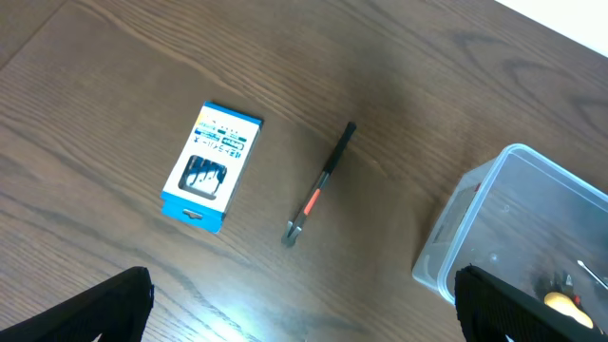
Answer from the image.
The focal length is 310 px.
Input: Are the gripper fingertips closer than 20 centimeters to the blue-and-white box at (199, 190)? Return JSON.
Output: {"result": false}
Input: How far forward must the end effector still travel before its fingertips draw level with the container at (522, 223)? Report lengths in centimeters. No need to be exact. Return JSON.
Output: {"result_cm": 27}
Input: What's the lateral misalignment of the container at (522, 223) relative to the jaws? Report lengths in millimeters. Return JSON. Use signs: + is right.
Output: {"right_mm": 292}
